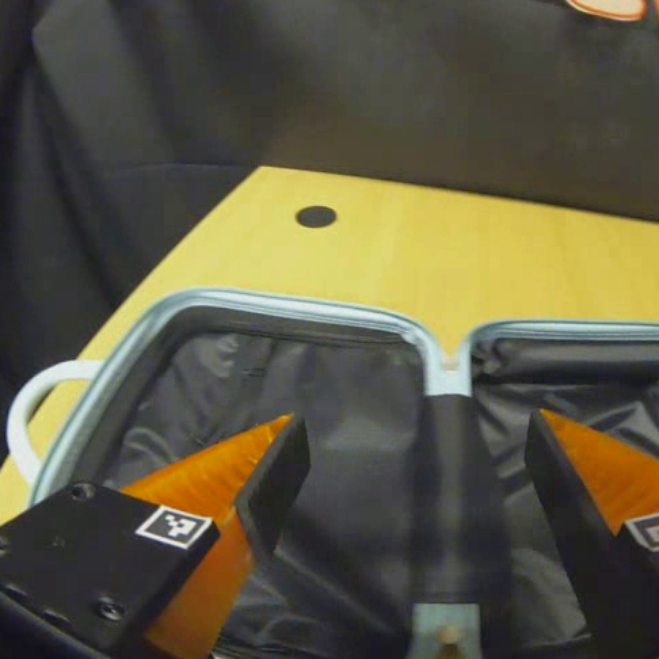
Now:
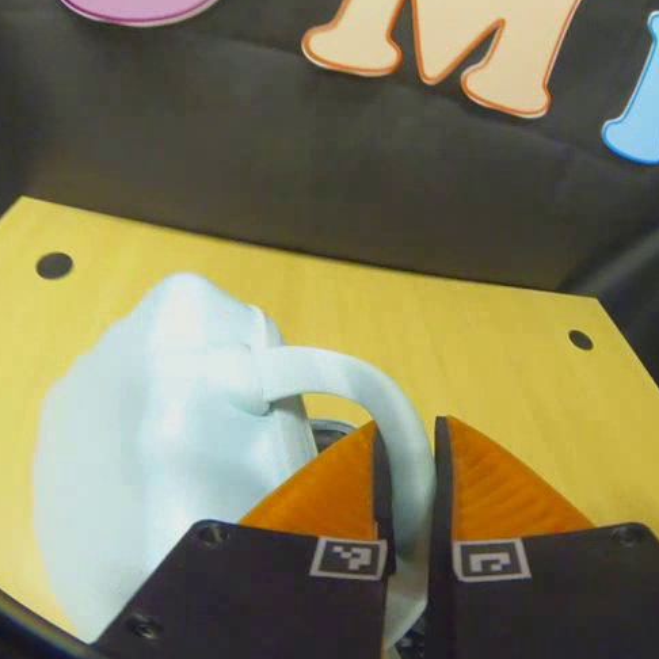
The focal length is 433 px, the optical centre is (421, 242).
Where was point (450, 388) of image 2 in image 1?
out of view
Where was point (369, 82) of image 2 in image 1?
[621, 28]
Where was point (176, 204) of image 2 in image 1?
[440, 158]
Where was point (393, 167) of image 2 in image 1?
[649, 113]
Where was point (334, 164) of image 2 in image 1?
[597, 111]
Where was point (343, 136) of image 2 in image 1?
[604, 82]
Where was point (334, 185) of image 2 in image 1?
[598, 132]
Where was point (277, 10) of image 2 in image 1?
out of view
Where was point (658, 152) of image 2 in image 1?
out of view
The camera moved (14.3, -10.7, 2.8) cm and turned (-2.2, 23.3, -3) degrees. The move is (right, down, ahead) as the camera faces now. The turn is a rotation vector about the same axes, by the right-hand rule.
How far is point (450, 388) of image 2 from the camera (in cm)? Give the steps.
Match in image 1: out of view, so can't triangulate
Estimated depth ~ 53.9 cm
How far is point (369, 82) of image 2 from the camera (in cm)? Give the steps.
Match in image 1: (621, 28)
Lens distortion: too large to triangulate
Estimated depth ~ 50.2 cm
